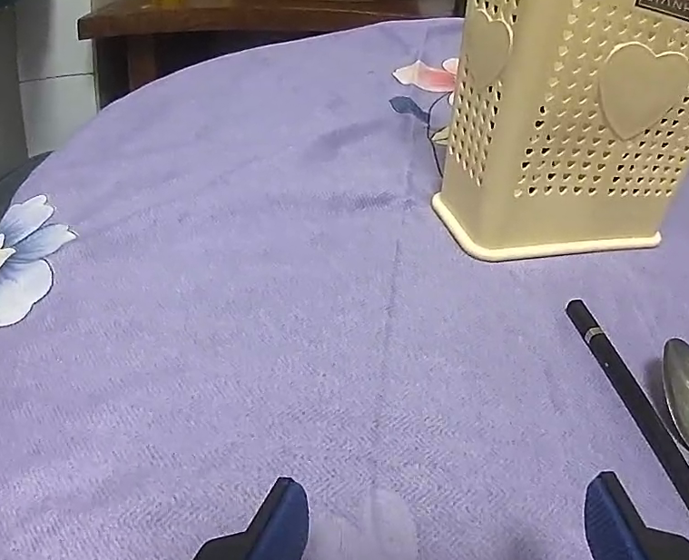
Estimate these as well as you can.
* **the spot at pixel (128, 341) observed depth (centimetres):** 20.8
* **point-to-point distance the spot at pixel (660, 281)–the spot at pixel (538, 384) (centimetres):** 11.9
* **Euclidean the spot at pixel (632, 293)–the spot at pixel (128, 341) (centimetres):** 23.4
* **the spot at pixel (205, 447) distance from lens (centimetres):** 17.4
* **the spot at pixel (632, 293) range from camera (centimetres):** 25.2
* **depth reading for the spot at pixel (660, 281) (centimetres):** 26.3
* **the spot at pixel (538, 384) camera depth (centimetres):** 20.2
